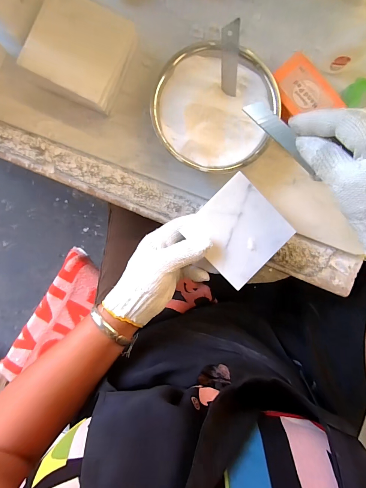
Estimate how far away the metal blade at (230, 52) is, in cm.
29.7
